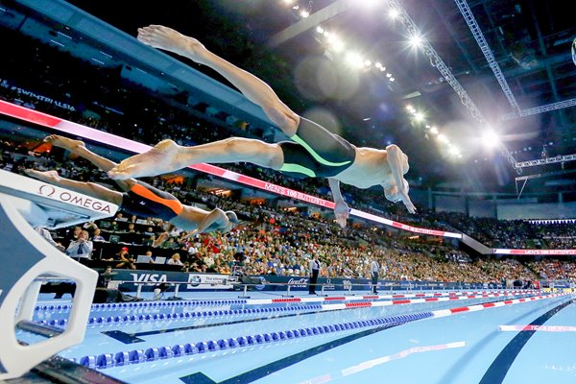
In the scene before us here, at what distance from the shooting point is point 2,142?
41.0 feet

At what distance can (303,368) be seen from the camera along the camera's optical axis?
114 inches

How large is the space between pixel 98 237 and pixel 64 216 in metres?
7.94

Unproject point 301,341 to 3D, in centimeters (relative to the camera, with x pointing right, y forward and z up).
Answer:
(18, 406, -189)

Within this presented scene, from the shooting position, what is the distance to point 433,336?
191 inches

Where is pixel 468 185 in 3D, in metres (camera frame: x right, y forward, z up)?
(20.19, 35.78, 0.70)

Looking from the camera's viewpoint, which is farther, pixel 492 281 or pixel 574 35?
pixel 492 281

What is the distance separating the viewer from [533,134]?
61.4 ft

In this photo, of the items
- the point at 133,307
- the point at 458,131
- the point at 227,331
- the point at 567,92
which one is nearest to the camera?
the point at 227,331

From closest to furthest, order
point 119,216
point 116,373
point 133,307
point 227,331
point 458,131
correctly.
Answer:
1. point 116,373
2. point 227,331
3. point 133,307
4. point 119,216
5. point 458,131

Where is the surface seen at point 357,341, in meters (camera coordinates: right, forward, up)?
(0.93, 4.27, -1.99)

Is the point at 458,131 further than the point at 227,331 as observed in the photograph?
Yes

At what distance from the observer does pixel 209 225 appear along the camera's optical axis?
304 centimetres

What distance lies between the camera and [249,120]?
73.8 feet

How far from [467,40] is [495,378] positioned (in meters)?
13.0

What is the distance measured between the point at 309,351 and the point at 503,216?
4115 cm

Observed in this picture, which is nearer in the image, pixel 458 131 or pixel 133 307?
pixel 133 307

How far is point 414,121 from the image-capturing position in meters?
18.7

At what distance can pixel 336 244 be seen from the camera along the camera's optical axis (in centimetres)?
2084

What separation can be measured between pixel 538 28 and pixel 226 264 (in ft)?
44.7

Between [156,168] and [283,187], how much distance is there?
16.8 meters

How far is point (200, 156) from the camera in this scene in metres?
2.05

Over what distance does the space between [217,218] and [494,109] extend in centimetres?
1759
